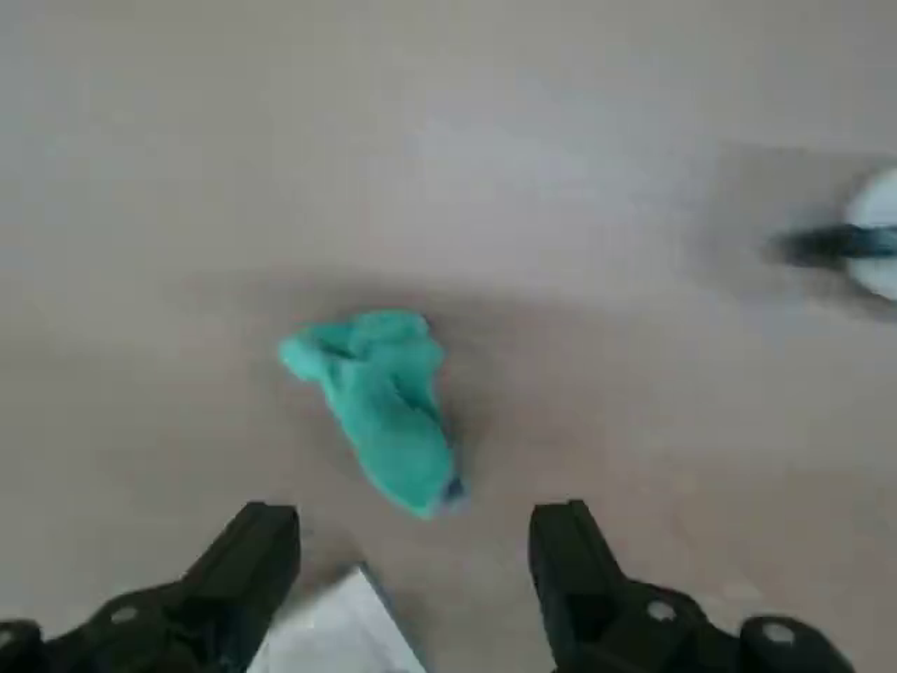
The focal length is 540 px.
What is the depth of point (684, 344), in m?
0.357
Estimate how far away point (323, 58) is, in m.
0.329
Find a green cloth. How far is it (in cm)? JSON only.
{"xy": [374, 363], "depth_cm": 32.6}
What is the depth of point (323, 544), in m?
0.398
